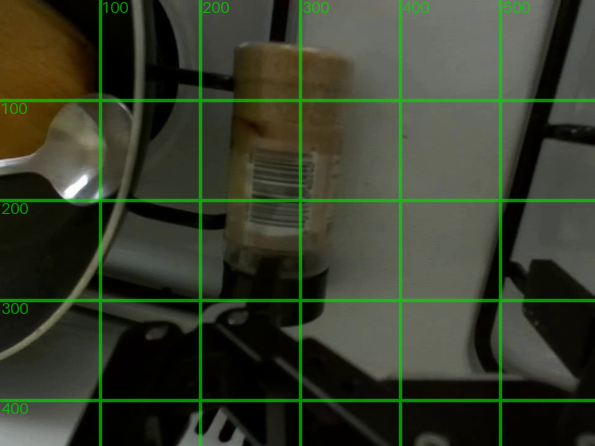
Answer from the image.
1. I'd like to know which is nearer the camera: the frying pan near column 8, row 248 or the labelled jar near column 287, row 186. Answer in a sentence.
Comparing the frying pan near column 8, row 248 and the labelled jar near column 287, row 186, the smaller distance from the camera belongs to the labelled jar.
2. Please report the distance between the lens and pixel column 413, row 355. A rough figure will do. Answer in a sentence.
Measured from the camera, pixel column 413, row 355 is 22 cm away.
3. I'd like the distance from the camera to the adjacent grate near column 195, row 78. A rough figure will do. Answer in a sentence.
The z-distance from the camera to the adjacent grate near column 195, row 78 is 19 cm.
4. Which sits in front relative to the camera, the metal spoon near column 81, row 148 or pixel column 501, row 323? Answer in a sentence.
The metal spoon near column 81, row 148 and pixel column 501, row 323 differ in depth, and the closer of them is the metal spoon near column 81, row 148.
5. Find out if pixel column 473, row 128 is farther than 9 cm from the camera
yes
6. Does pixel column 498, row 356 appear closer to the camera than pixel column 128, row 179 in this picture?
no
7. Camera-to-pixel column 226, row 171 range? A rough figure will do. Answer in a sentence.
In this image, the depth of pixel column 226, row 171 is roughly 23 cm.
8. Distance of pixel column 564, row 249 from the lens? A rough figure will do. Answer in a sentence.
Looking through the camera, pixel column 564, row 249 is about 19 cm away.
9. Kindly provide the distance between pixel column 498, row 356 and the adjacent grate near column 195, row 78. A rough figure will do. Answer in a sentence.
From pixel column 498, row 356 to the adjacent grate near column 195, row 78 it is 18 cm.
